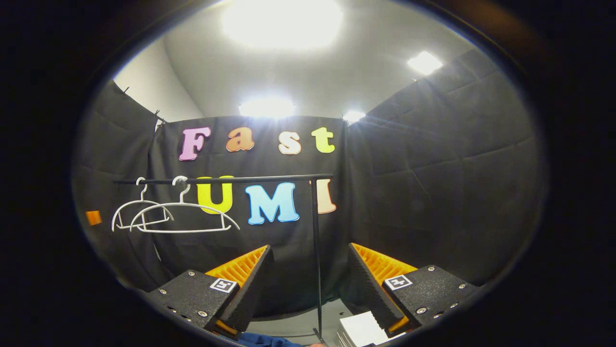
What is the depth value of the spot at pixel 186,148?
Seen from the camera, the spot at pixel 186,148 lies at a depth of 100 cm.
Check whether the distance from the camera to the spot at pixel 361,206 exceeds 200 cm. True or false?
false
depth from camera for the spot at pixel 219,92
Measured from the camera, the spot at pixel 219,92 is 216 cm away.
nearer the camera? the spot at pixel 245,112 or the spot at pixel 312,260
Between the spot at pixel 312,260 and the spot at pixel 245,112, the nearer to the camera turns out to be the spot at pixel 312,260.
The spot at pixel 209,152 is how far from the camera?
Relative to the camera, the spot at pixel 209,152 sits at a depth of 107 cm.
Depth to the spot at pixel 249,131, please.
From the lens, the spot at pixel 249,131 is about 121 cm away.
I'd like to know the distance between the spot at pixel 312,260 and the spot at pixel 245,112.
Going straight from the spot at pixel 312,260 to the spot at pixel 245,112 covers 329 cm.
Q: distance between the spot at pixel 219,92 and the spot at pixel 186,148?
A straight line from the spot at pixel 219,92 to the spot at pixel 186,148 would be 204 cm long.
